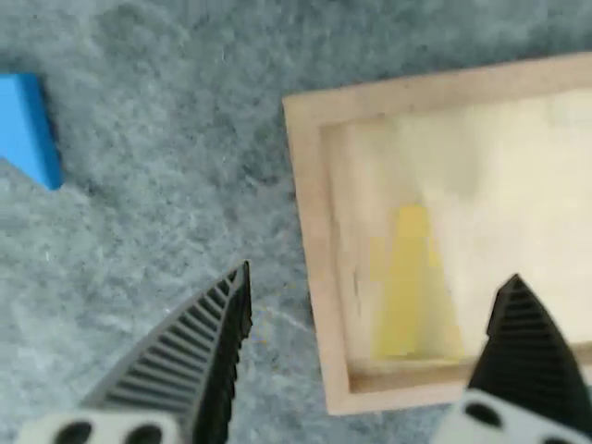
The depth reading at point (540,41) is 0.12 m.
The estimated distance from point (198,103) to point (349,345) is 0.10 m.
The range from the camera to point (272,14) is 0.12 m.
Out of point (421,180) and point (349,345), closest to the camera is point (421,180).
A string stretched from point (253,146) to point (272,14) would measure 0.04 m.
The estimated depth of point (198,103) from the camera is 0.13 m.
